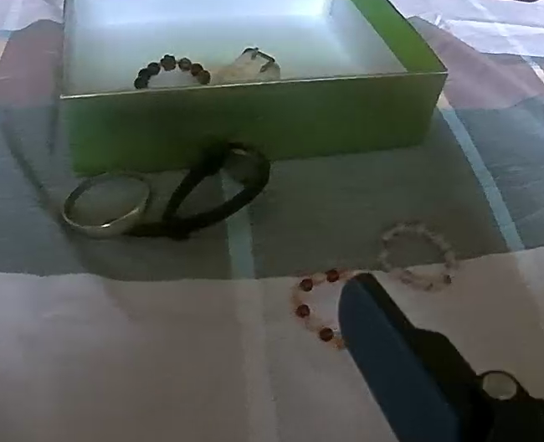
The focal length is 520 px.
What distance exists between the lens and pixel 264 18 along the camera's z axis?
0.489 meters

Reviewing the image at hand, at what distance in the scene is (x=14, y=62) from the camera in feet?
1.298

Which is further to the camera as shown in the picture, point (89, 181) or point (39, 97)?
point (39, 97)

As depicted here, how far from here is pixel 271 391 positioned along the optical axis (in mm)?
267

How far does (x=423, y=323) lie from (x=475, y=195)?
129 mm

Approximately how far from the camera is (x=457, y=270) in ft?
1.104

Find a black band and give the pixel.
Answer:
[212,190]

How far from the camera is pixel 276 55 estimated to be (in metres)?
0.458

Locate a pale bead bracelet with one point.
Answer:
(419, 254)

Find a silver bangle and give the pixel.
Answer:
[108, 207]

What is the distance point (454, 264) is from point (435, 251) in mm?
17

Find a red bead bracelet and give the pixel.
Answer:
[313,307]

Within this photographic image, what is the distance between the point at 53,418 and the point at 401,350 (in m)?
0.203

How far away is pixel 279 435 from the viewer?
25.2cm

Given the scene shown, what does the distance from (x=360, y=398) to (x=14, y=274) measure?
210 millimetres

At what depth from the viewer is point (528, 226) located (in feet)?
1.220

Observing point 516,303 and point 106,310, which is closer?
point 106,310

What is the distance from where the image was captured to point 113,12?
44.1 cm

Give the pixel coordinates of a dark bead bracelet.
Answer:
(171,65)

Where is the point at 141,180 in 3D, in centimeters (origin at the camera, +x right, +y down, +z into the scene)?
(-8.8, -2.7, 33.7)

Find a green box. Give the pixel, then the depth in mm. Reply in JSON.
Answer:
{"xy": [250, 119], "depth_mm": 333}

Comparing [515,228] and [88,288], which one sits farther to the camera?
[515,228]

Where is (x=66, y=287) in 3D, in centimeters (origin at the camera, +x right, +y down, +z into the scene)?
(-11.6, 4.1, 27.9)
